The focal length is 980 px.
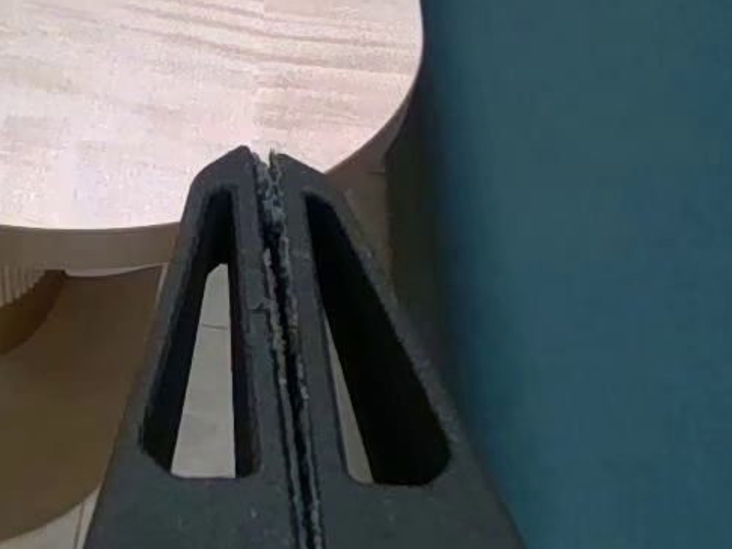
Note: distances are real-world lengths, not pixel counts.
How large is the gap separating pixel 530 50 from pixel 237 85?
63.8 cm

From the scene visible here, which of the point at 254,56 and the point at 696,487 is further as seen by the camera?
the point at 696,487

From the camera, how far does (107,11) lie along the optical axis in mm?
393

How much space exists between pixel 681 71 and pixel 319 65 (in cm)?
66.9

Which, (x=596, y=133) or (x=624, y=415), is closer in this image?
(x=624, y=415)

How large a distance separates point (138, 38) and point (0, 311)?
743mm

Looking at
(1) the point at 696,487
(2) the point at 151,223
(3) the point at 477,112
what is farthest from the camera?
(3) the point at 477,112

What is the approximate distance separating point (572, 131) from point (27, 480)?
2.121 feet

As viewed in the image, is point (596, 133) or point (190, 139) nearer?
point (190, 139)

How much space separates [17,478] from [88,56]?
74.5 centimetres

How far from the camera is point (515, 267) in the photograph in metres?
0.77

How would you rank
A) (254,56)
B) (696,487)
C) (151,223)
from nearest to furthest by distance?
(151,223) < (254,56) < (696,487)

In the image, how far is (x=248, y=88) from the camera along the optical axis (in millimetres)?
378

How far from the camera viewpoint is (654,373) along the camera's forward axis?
0.72 m

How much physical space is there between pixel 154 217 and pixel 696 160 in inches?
26.44

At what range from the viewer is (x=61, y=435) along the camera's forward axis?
1.04m

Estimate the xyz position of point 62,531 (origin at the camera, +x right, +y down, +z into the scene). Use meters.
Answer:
(-0.313, 0.266, 0.976)

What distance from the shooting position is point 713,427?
702 mm

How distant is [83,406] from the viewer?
107.0cm

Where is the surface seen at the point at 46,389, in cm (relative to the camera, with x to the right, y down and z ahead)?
(-36.6, 13.3, 107.4)

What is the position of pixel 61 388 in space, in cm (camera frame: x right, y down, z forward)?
(-35.0, 13.1, 107.7)

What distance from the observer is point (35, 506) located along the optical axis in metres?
0.99

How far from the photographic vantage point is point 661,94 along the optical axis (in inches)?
37.52
